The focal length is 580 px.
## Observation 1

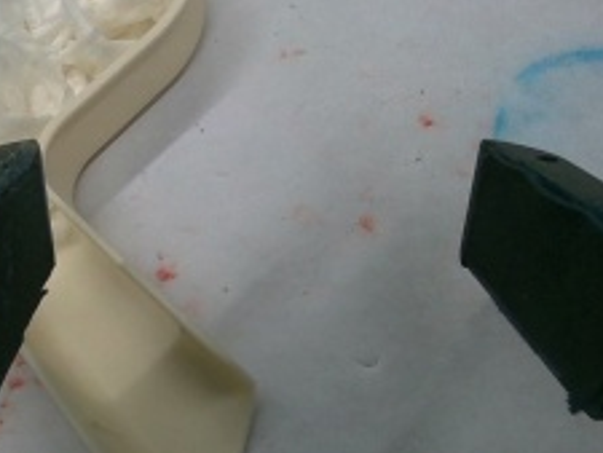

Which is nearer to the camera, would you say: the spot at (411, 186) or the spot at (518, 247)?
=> The spot at (518, 247)
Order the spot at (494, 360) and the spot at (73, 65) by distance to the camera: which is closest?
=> The spot at (494, 360)
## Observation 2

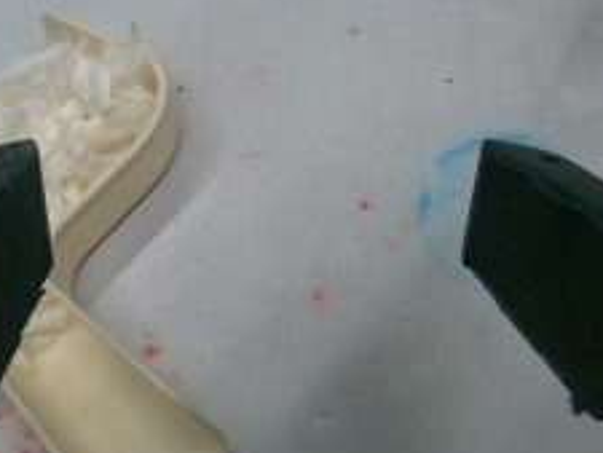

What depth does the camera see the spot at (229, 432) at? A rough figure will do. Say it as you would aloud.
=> Thirteen centimetres
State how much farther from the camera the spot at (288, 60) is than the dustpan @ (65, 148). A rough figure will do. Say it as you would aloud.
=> Three centimetres
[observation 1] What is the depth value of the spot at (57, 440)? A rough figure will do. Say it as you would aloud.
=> Eleven centimetres
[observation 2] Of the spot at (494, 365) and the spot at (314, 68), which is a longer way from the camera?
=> The spot at (314, 68)
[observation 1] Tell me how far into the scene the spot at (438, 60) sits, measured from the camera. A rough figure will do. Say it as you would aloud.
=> Fourteen centimetres
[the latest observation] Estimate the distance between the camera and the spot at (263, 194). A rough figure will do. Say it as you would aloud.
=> Seventeen centimetres
